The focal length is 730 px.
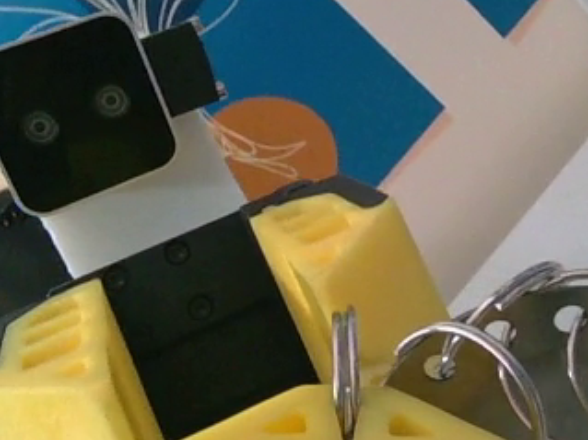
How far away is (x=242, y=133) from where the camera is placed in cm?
78.2

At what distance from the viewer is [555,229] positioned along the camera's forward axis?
719 mm

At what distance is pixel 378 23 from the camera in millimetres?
788

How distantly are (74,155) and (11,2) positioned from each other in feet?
2.008

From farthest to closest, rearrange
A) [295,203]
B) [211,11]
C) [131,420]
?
[211,11], [295,203], [131,420]

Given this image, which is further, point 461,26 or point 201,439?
point 461,26

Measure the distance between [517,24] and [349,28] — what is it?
20.3cm

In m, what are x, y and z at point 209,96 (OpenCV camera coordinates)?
(-0.022, -0.033, 0.193)

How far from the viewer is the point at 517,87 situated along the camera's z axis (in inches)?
32.70

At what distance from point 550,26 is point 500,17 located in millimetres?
66

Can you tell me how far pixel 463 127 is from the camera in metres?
0.826

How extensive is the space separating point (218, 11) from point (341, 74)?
149 mm

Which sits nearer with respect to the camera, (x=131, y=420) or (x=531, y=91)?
(x=131, y=420)

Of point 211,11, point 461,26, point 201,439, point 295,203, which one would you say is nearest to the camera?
point 201,439

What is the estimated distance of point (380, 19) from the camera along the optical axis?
2.583 ft

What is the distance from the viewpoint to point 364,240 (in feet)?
0.404

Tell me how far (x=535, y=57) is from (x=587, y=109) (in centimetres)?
9.5

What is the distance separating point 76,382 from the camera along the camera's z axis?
110 mm

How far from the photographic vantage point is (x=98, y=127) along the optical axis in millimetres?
187

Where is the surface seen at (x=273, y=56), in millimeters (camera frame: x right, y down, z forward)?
(-21, -177, 774)

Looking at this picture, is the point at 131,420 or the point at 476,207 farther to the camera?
the point at 476,207

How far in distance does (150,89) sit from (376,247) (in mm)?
90

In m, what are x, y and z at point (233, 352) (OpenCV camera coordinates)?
(-0.015, 0.032, 0.183)
